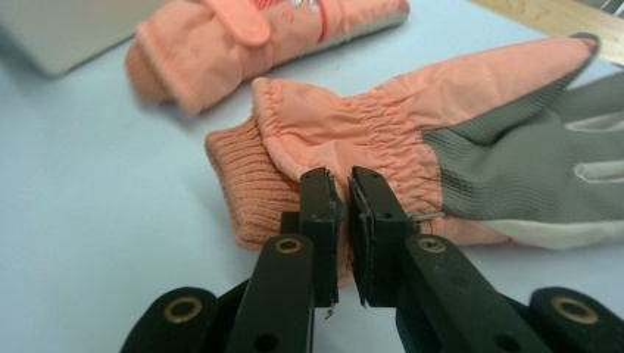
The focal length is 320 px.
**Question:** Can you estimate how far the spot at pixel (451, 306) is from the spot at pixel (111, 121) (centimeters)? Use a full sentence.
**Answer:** Going straight from the spot at pixel (111, 121) to the spot at pixel (451, 306) covers 22 cm.

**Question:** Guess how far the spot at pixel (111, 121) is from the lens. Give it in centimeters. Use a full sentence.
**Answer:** The spot at pixel (111, 121) is at a depth of 21 cm.

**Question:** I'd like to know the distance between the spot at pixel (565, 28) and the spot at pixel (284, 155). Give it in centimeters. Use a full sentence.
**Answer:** Going straight from the spot at pixel (565, 28) to the spot at pixel (284, 155) covers 28 cm.

